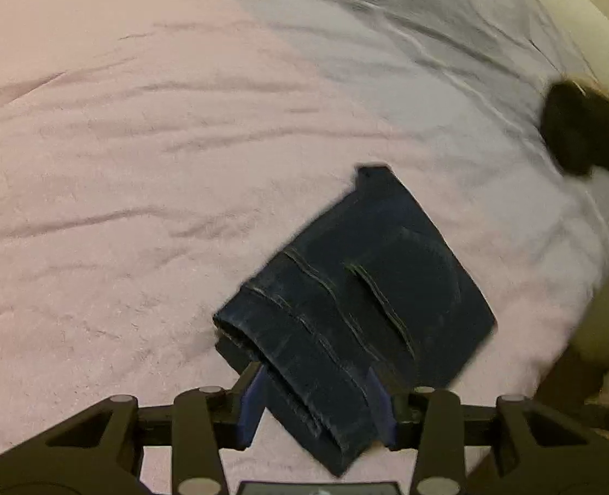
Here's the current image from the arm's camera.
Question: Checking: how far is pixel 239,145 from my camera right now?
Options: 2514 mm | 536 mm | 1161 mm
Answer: 536 mm

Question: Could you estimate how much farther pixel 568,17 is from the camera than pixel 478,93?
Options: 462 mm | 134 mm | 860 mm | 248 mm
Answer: 134 mm

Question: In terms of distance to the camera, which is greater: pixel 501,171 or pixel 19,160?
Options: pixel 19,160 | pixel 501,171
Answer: pixel 501,171

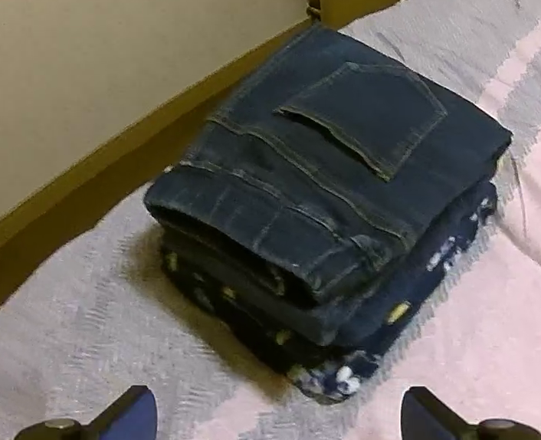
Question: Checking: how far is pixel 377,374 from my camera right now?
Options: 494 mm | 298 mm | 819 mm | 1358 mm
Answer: 494 mm

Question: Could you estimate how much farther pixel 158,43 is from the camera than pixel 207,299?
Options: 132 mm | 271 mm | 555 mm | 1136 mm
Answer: 1136 mm

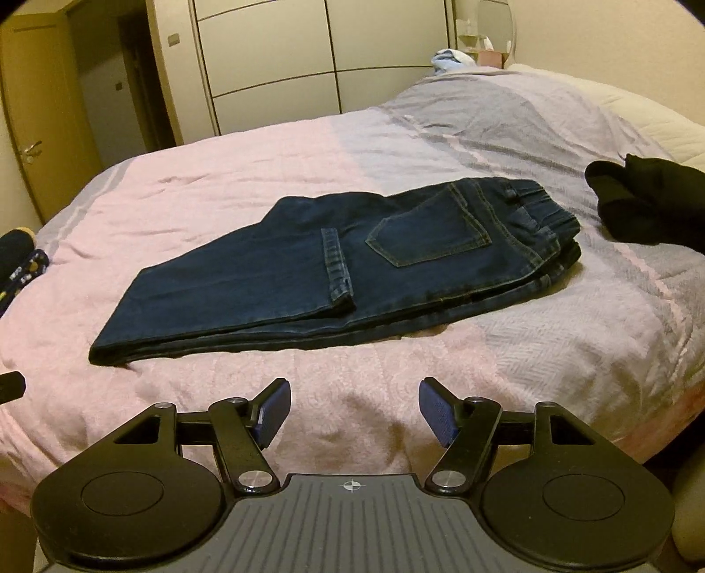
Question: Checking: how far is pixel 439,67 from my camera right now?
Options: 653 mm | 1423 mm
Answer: 1423 mm

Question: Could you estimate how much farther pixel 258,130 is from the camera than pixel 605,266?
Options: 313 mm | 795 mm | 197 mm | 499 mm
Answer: 795 mm

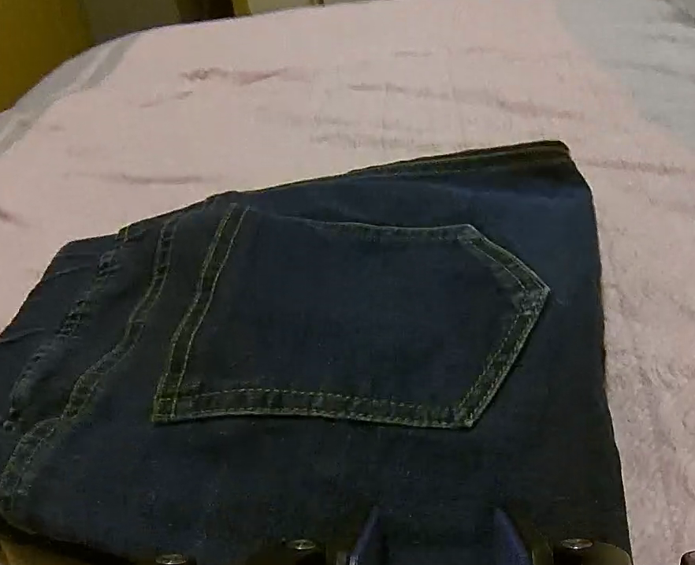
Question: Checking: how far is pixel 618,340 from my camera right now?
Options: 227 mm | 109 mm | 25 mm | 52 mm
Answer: 227 mm

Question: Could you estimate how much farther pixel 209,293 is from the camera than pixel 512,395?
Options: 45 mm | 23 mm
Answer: 45 mm

